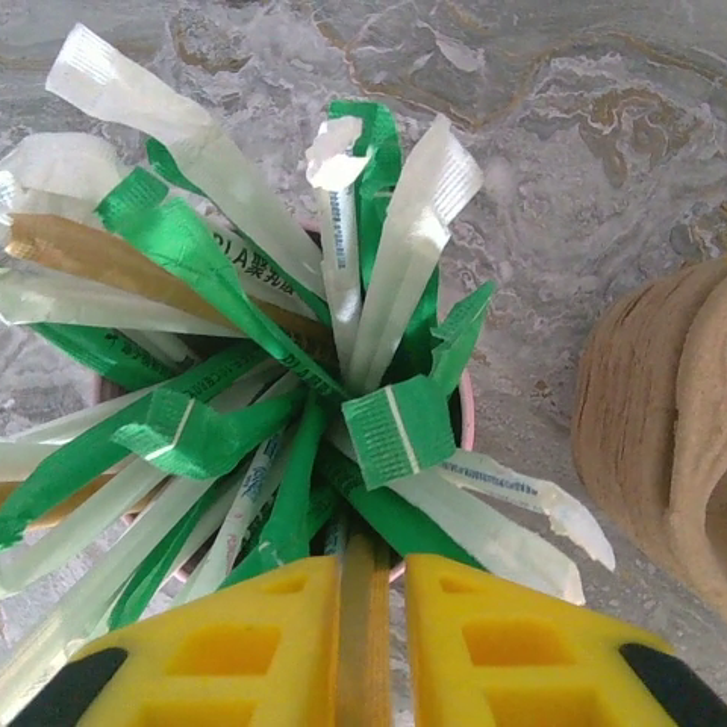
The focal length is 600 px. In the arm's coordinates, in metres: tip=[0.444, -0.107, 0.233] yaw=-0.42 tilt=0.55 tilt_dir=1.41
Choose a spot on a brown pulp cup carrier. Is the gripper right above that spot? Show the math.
Brown pulp cup carrier: pixel (705, 427)
Where the gripper would land: (387, 553)
Offset right in the image ~ 0.072 m
Offset up in the image ~ 0.025 m
Image right, in the arm's axes = (cos(yaw), sin(yaw)) = (cos(-0.42), sin(-0.42)) = (0.913, -0.408)
Image up, in the arm's axes = (-sin(yaw), cos(yaw)) = (0.408, 0.913)
Move = offset right * image right + offset up * image up = 0.072 * (0.913, -0.408) + 0.025 * (0.408, 0.913) = (0.076, -0.007) m
Target = tip + move = (0.444, -0.107) + (0.076, -0.007) = (0.520, -0.114) m
Length of the move = sqrt(0.076**2 + (-0.007)**2) = 0.076 m
Lined up (within 0.02 m)? 0.076 >= 0.02, so no
